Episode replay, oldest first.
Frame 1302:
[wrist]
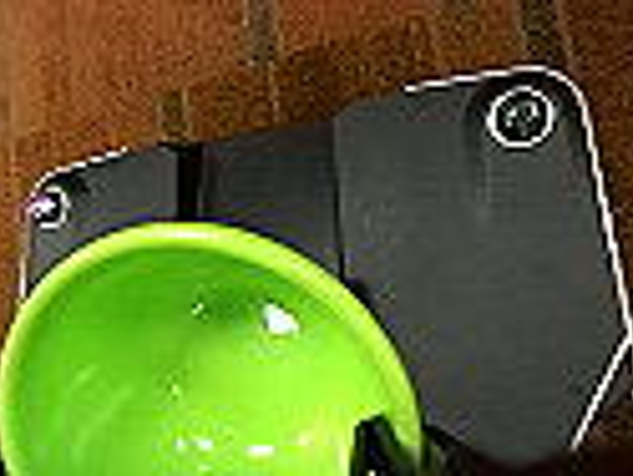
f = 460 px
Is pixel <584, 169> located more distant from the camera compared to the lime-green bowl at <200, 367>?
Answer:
Yep
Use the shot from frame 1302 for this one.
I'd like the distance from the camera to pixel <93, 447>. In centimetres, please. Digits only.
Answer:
14.4
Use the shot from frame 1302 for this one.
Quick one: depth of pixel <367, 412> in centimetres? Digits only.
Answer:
14.6
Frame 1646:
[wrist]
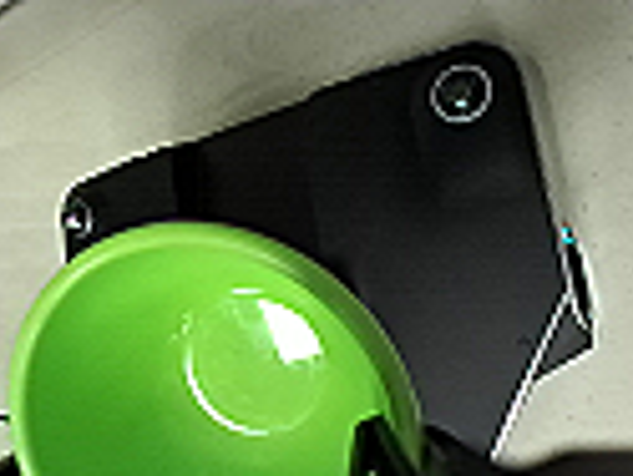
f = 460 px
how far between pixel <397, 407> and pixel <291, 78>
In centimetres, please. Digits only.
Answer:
74.7
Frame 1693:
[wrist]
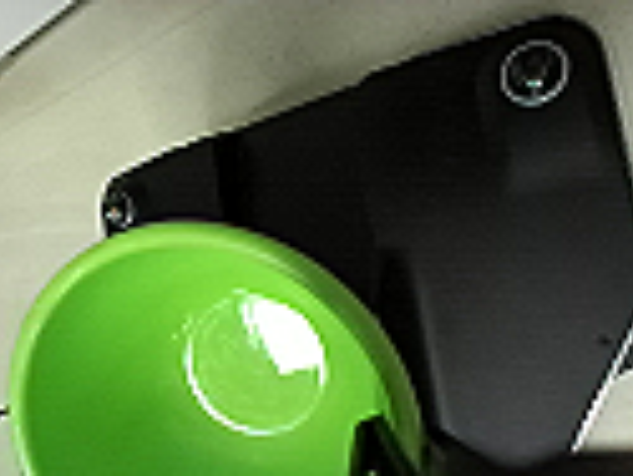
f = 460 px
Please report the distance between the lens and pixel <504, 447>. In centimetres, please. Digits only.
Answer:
39.2
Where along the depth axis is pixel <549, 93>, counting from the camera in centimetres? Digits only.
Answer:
37.5
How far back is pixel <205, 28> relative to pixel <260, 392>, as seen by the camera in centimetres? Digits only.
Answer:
71.3
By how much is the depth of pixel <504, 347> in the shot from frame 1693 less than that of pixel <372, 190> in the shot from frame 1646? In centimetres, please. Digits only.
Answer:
6.1
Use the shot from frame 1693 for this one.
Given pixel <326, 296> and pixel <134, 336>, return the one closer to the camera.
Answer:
pixel <326, 296>
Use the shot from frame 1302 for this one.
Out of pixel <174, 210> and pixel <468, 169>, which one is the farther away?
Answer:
pixel <174, 210>
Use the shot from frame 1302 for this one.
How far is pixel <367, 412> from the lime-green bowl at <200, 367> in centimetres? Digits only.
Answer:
6.0
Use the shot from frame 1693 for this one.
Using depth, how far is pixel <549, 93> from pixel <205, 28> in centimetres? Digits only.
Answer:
71.3
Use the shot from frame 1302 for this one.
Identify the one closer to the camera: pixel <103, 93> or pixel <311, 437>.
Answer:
pixel <311, 437>
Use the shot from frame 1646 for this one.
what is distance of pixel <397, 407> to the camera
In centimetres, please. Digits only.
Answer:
14.3
